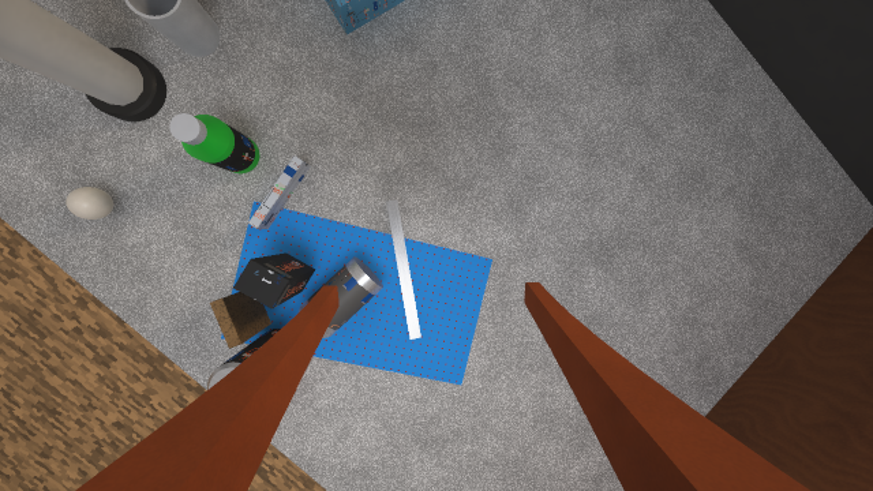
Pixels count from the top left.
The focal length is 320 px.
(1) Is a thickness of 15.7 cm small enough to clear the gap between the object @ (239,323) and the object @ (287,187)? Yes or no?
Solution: no
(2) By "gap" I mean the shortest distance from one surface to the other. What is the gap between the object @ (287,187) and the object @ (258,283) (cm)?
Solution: 4.2
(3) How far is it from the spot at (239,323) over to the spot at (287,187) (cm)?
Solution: 18.5
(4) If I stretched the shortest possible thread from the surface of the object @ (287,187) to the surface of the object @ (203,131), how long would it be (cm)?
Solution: 5.0
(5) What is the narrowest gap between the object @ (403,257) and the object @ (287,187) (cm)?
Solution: 11.9
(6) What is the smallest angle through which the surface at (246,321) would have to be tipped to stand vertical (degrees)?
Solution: 0
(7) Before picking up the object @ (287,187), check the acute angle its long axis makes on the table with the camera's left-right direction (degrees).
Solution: 56
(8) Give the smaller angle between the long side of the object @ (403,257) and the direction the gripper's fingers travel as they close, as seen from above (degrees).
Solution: 81
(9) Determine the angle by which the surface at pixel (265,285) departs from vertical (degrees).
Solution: 90
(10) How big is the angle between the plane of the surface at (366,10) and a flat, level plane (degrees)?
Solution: 90
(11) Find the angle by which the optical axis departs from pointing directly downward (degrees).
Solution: 7
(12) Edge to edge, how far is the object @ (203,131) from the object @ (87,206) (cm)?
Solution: 14.3
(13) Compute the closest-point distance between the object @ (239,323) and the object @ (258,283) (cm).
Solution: 2.8
